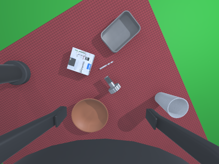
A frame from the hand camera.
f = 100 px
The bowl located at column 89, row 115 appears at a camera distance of 15.9 inches.
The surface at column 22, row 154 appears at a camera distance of 16.8 inches.
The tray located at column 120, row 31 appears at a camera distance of 14.0 inches.
